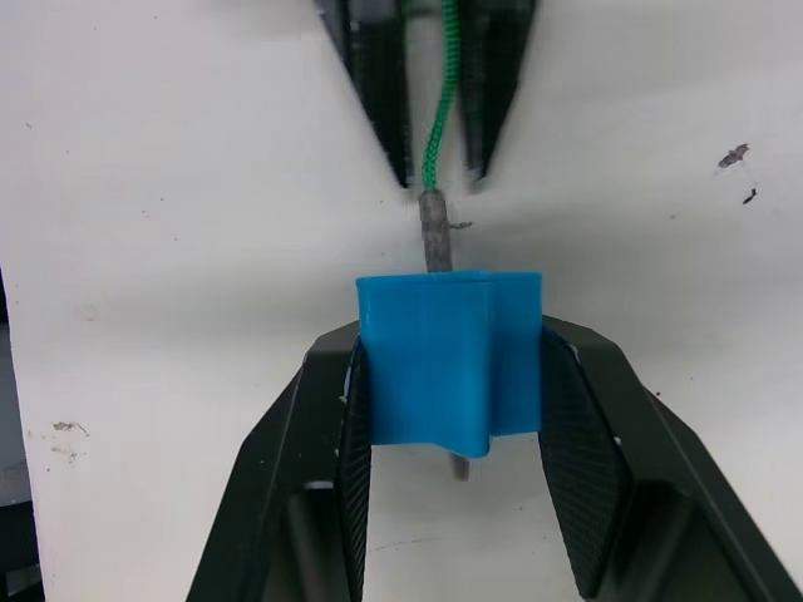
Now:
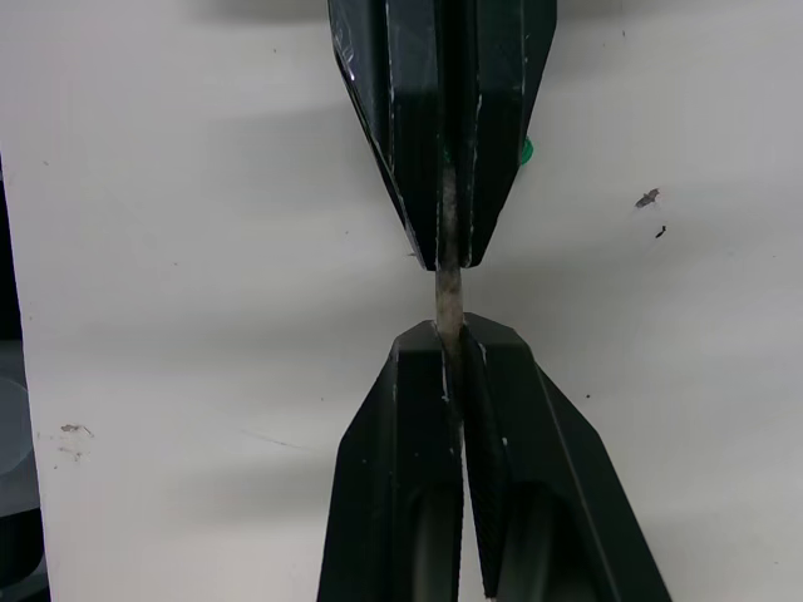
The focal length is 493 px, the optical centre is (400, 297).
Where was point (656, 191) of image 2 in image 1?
[745, 147]
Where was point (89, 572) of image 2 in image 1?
[86, 586]
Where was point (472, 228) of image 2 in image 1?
moved
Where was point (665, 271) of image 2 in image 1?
[755, 244]
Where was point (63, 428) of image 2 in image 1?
[55, 426]
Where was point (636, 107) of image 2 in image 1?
[722, 42]
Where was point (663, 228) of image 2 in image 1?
[752, 192]
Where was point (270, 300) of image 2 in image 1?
[282, 281]
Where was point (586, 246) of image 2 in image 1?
[657, 214]
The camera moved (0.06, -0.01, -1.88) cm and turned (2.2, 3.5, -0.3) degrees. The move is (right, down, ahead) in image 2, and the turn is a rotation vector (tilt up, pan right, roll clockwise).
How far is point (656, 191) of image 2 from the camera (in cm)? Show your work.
In image 1: (745, 147)
Lens distortion: small
Without the rotation = (745, 147) rotated by (-2.2, -3.5, 0.3) degrees = (699, 174)
Disparity in x = 699 − 656 = 43 px
Pixels from centre = 699 − 400 = 299 px
Depth = (focal length × move right − pixels from centre × move ahead) ÷ disparity = (493 × 0.06 − 299 × (-1.88)) ÷ 43 = (29.58 − (-562.12)) ÷ 43 = 591.7 ÷ 43 = 13.8 cm
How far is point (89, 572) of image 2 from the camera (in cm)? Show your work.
In image 1: (86, 586)
Lens distortion: small
Without the rotation = (86, 586) rotated by (-2.2, -3.5, 0.3) degrees = (32, 624)
Disparity in x = 32 − 89 = -57 px
Pixels from centre = 32 − 400 = -368 px
Depth = (focal length × move right − pixels from centre × move ahead) ÷ disparity = (493 × 0.06 − (-368) × (-1.88)) ÷ (-57) = (29.58 − 691.84) ÷ (-57) = -662.26 ÷ (-57) = 11.6 cm
